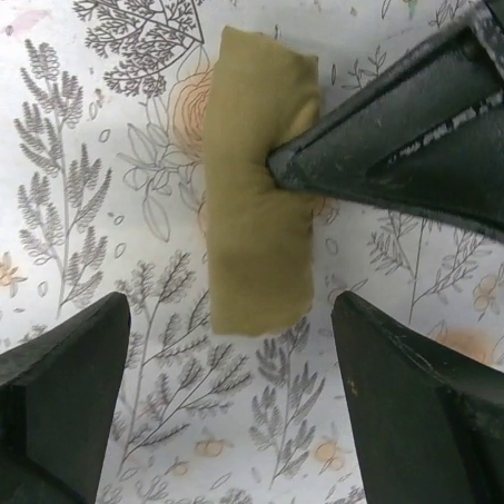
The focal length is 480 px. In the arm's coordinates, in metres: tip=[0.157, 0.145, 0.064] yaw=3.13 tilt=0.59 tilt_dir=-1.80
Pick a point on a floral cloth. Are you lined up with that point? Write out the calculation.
Floral cloth: pixel (72, 52)
Spot straight below the gripper: (220, 271)
Error right in the picture ≈ -0.051 m
Error up in the picture ≈ 0.076 m
Picture right, in the arm's axes = (cos(yaw), sin(yaw)) = (cos(3.13), sin(3.13)) = (-1.000, 0.012)
Picture up, in the arm's axes = (-sin(yaw), cos(yaw)) = (-0.012, -1.000)
Move = error right × picture right + error up × picture up = -0.051 × (-1.000, 0.012) + 0.076 × (-0.012, -1.000) = (0.050, -0.077) m
New position = tip + move = (0.157, 0.145) + (0.050, -0.077) = (0.207, 0.068) m
Distance to move = √(0.050² + (-0.077)²) = 0.092 m
Lined up (within 0.02 m)? 0.092 ≥ 0.02, so no
